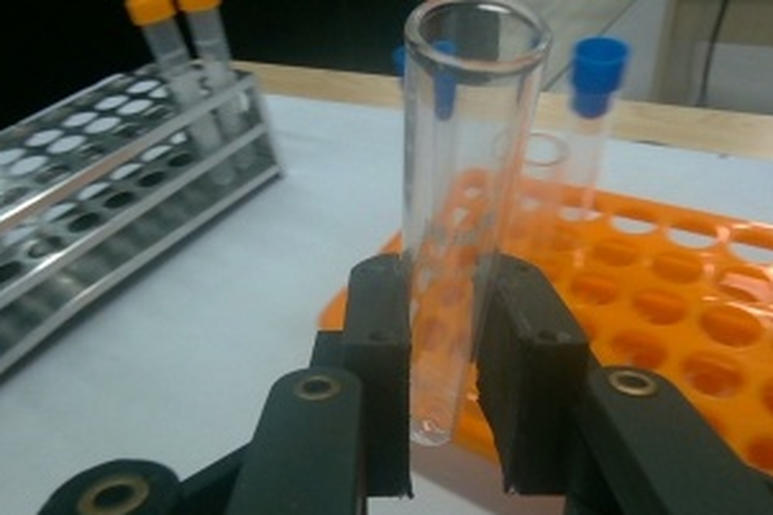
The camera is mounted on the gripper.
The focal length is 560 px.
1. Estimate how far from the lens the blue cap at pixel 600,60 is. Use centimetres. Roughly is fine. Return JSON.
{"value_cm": 16}
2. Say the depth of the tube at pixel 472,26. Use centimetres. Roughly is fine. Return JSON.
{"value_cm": 7}
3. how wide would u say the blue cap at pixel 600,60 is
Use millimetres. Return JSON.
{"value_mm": 14}
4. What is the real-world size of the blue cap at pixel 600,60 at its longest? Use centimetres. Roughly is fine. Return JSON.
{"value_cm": 2}
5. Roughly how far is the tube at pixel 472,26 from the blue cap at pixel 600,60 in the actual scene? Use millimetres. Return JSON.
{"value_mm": 115}
